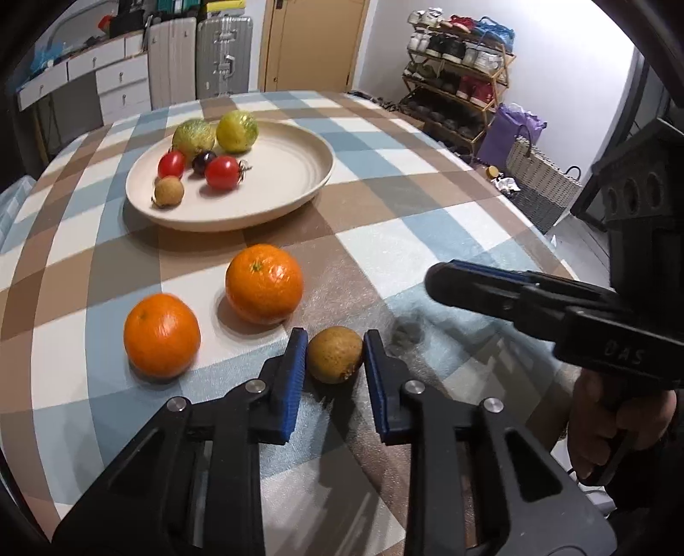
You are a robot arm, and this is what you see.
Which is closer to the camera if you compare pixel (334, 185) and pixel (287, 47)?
Pixel (334, 185).
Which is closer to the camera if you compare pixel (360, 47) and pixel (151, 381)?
Pixel (151, 381).
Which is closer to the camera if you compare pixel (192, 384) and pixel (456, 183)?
Pixel (192, 384).
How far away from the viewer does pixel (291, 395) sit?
7.9 cm.
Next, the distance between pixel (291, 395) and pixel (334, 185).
23.3 cm.
